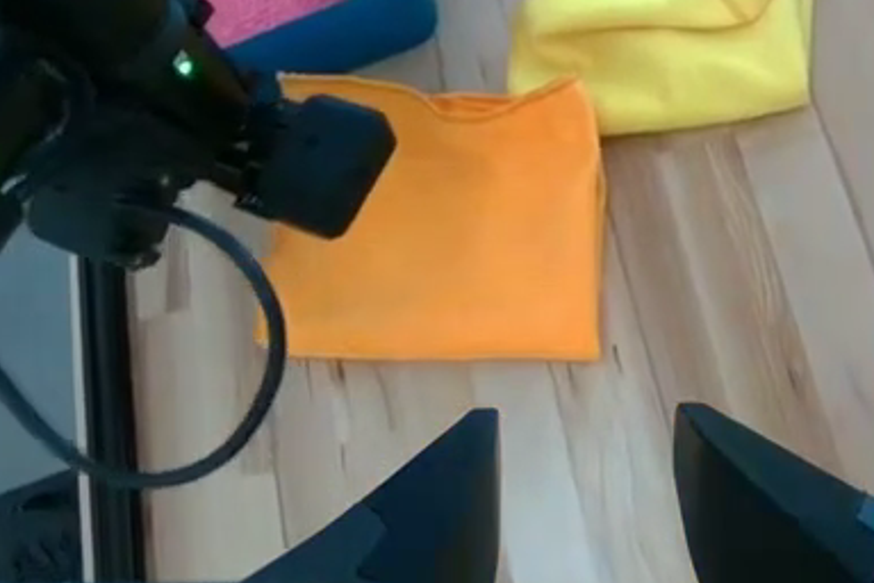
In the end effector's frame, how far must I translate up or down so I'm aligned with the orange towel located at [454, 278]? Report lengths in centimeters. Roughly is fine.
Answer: 7 cm down
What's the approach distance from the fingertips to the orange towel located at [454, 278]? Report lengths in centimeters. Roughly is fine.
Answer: 30 cm
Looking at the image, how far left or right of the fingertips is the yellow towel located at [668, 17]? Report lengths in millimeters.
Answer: 71 mm to the right
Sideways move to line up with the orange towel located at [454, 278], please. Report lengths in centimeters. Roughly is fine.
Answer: 5 cm to the left
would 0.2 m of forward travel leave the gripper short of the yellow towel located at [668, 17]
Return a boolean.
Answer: true
